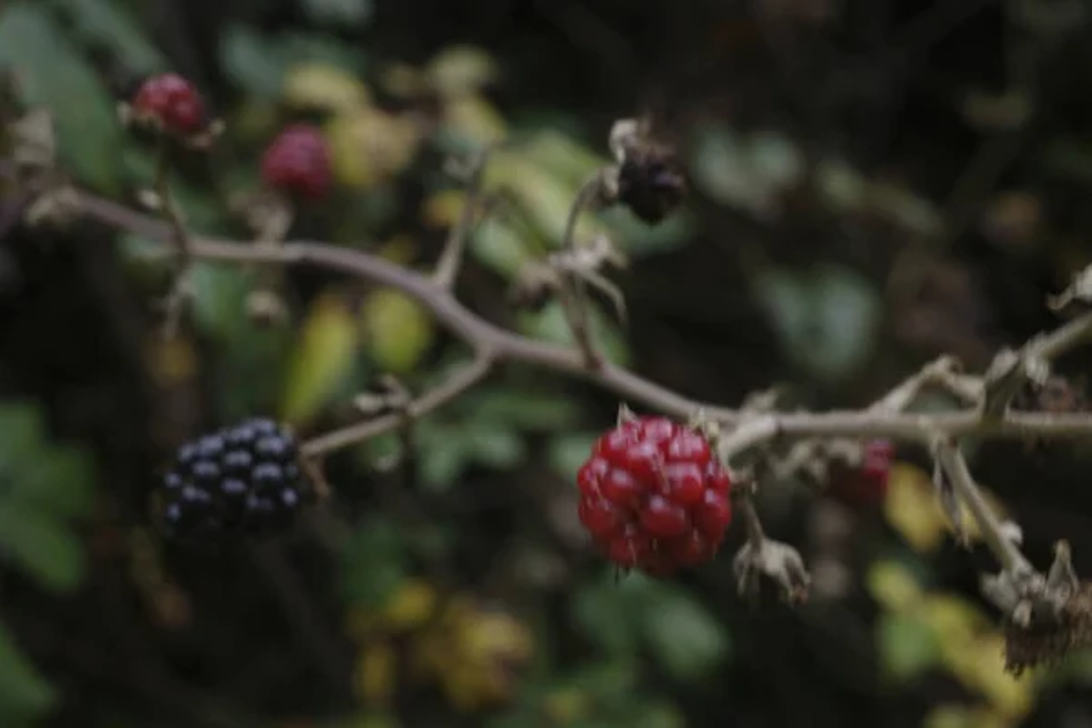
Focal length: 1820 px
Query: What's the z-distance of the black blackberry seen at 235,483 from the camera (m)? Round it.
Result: 0.23 m
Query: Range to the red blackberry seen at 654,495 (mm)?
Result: 199 mm
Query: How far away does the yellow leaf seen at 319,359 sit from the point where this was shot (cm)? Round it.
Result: 32 cm
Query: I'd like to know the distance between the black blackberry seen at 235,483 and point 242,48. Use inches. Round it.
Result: 6 in
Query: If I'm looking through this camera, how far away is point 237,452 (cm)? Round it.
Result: 23 cm
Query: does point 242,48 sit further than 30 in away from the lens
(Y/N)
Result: N
